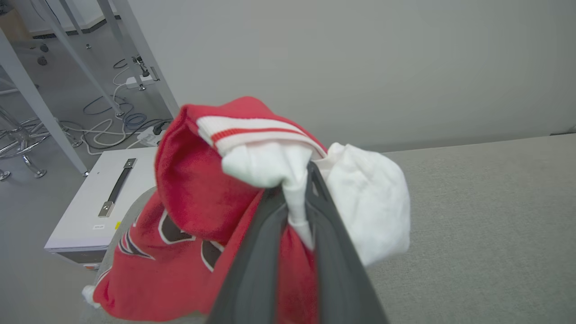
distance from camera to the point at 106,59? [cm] 164.3 centimetres
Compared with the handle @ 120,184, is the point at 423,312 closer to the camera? Yes
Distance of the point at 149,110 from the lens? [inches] 45.5 inches
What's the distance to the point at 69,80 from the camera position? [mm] 1469 millimetres
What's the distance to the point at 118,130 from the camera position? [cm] 105.1 centimetres
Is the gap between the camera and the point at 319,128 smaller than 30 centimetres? No
